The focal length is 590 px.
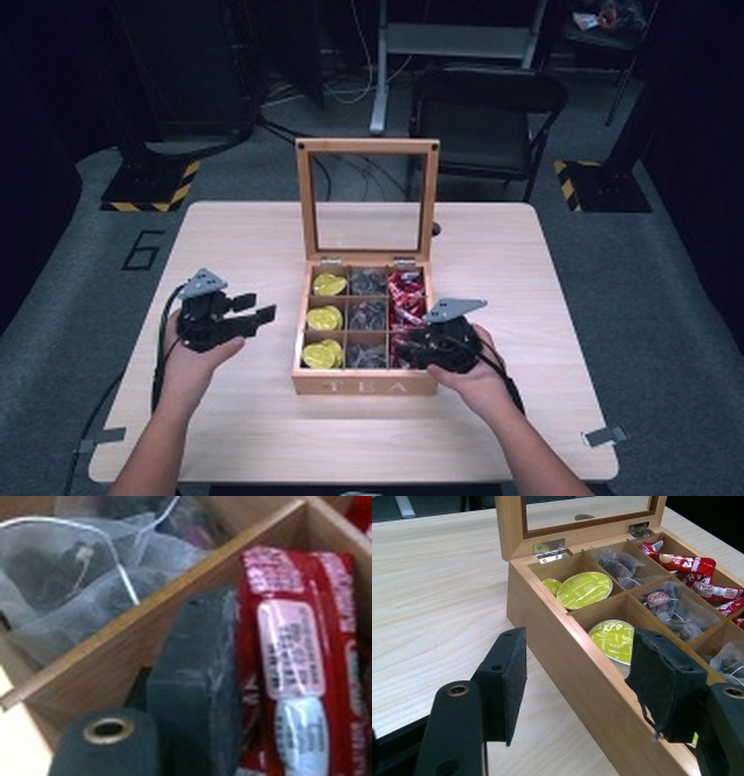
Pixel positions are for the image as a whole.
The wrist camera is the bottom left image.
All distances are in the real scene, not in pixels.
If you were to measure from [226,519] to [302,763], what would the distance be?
0.09 meters

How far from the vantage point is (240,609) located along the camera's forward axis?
104 millimetres

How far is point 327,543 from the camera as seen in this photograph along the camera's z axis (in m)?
0.12

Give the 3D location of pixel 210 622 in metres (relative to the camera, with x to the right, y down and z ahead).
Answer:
(0.004, -0.002, 0.082)

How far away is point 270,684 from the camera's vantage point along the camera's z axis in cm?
9.9

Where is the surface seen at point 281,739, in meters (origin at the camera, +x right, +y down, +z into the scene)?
(0.016, 0.017, 0.096)

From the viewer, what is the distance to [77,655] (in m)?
0.11

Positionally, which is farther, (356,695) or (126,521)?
(126,521)

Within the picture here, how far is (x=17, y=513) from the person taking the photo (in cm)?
16.7

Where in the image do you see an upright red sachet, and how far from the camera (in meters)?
(297, 717), 0.096 meters

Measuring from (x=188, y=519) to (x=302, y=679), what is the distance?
8.3 centimetres

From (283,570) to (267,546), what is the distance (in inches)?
0.66

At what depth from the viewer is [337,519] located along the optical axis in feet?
0.38

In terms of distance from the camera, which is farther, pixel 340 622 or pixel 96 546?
pixel 96 546

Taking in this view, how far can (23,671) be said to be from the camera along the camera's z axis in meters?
0.12

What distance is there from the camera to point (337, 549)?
0.12m
